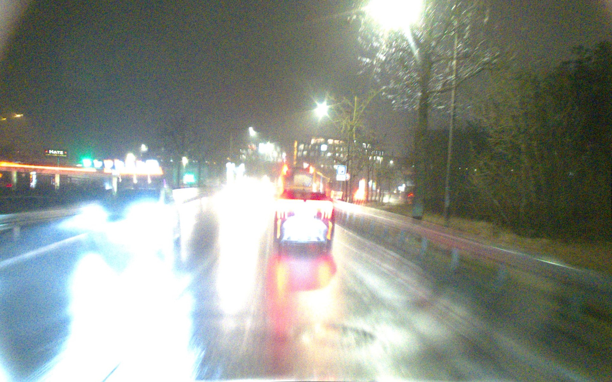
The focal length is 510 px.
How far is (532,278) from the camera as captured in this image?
20.5ft

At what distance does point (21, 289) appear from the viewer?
25.0 feet

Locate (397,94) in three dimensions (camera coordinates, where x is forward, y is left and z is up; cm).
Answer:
(1401, -236, 244)

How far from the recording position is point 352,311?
6702 millimetres

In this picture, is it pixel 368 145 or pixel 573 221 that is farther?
pixel 368 145

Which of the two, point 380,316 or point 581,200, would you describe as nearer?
point 380,316

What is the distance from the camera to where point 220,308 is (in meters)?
6.72

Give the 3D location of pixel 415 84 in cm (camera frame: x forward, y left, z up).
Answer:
(1383, -282, 266)

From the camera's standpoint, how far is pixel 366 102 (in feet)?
84.9

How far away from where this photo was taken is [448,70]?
55.9 feet

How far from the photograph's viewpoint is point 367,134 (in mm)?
27204

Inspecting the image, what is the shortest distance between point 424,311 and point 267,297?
2.19 m

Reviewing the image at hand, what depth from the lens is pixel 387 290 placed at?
27.1 ft

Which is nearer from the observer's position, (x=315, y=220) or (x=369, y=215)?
(x=315, y=220)

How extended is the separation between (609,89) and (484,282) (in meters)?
23.2

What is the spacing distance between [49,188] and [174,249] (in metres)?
13.6

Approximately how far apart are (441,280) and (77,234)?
1013 cm

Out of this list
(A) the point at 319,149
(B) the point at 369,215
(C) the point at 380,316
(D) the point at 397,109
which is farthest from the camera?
(A) the point at 319,149

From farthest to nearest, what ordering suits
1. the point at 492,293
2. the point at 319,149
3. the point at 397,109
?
the point at 319,149 > the point at 397,109 > the point at 492,293

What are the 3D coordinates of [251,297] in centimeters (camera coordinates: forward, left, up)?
(740, 85, -150)

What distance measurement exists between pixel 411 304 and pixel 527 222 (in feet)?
51.3

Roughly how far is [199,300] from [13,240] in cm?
832

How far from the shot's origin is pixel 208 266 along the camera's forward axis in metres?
10.2
